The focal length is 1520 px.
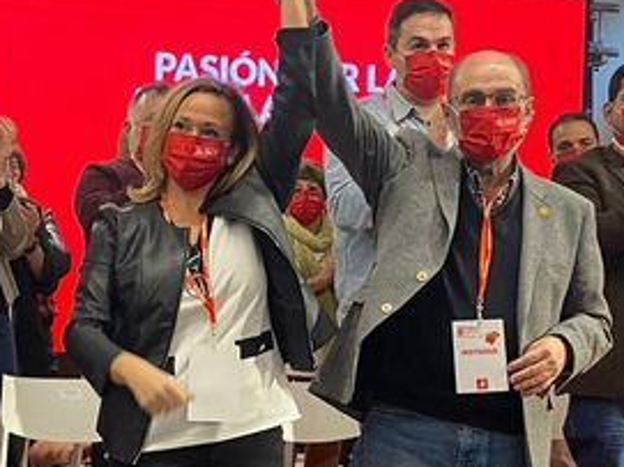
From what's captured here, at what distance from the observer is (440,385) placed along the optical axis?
286cm

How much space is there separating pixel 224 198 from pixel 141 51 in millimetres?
5140

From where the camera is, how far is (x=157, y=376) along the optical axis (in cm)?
243

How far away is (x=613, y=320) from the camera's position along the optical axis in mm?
3744

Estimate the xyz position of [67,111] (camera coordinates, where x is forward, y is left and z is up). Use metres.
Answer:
(7.54, 1.22, 0.61)

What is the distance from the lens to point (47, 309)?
4.89 m

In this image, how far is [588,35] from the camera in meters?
8.69

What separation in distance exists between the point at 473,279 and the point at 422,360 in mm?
183

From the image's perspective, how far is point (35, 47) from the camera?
7524 millimetres

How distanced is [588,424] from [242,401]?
1.52 metres

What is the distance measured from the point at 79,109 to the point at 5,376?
12.7 feet

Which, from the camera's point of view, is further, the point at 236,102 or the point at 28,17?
the point at 28,17

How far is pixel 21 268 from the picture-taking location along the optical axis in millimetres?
4520

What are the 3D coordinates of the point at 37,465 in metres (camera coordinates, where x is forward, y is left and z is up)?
(4.77, 0.88, -0.74)

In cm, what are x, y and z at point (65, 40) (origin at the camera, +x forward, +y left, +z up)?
(759, 124, 97)

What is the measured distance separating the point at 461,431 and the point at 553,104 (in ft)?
18.7

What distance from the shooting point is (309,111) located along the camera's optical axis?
2774mm

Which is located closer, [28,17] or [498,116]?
[498,116]

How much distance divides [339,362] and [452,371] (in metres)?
0.21

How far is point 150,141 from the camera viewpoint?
8.89 feet
